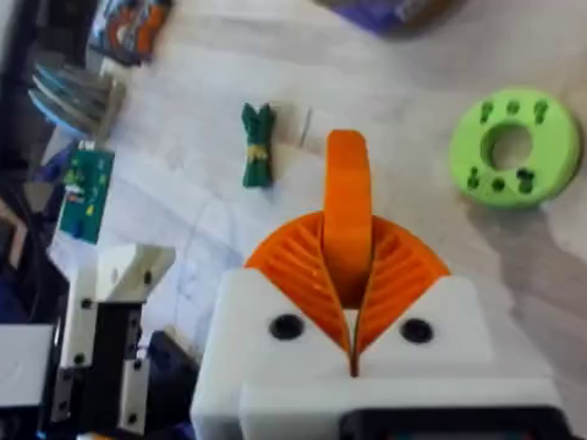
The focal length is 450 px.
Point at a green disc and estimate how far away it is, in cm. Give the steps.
Pixel: (517, 187)
Edges: (450, 148), (580, 148)
Size in the image = 580 - 450 = 130 px
Physical size: about 8.9 cm
Depth = focal length * physical size / size in the image = 450 * 8.9 / 130 = 30.8 cm
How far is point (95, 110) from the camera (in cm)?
76.3
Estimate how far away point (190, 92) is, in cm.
63.4
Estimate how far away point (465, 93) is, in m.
0.37
